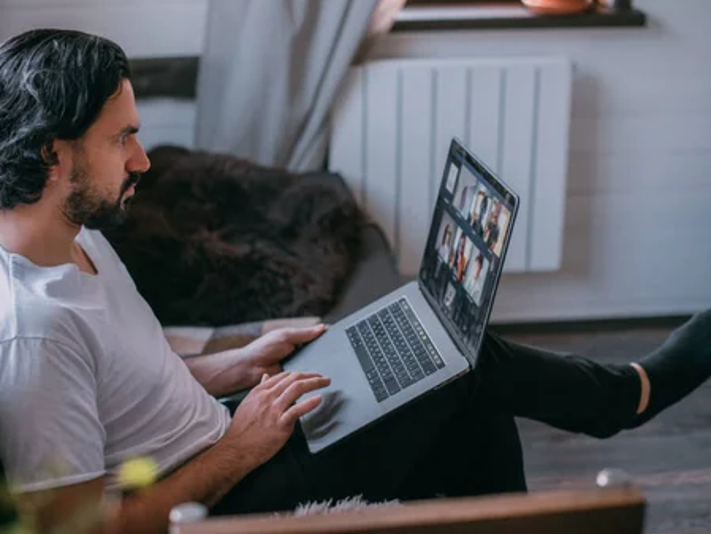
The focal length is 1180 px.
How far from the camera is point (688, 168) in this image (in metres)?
3.20

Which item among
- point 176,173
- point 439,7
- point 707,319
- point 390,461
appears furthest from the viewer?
point 439,7

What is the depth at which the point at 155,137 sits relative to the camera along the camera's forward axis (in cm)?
302

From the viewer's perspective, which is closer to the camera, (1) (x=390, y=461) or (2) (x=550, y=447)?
(1) (x=390, y=461)

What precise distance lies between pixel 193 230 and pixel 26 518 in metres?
1.25

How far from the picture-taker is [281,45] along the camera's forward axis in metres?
2.80

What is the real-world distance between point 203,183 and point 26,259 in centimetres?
120

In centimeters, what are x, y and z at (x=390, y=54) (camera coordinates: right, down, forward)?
(9, -54, 302)

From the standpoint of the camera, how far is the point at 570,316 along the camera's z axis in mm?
3300

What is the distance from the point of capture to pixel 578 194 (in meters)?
3.18

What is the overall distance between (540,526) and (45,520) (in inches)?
27.6

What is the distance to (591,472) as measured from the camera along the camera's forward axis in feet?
8.24

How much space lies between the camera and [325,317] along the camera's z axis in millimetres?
2327

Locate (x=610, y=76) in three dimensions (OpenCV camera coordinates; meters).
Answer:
(0.66, -0.49, 3.09)

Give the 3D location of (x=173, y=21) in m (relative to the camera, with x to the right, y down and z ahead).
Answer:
(-0.46, -0.62, 2.96)

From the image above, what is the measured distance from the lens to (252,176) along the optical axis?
105 inches

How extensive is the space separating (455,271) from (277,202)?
0.96m

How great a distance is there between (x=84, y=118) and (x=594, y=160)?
6.45 feet

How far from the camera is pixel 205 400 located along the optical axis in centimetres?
167

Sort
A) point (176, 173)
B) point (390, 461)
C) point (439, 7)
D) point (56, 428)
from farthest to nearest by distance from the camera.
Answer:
point (439, 7), point (176, 173), point (390, 461), point (56, 428)

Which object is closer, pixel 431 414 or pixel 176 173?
pixel 431 414

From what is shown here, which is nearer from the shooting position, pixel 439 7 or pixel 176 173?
pixel 176 173

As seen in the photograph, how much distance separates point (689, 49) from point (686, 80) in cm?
8
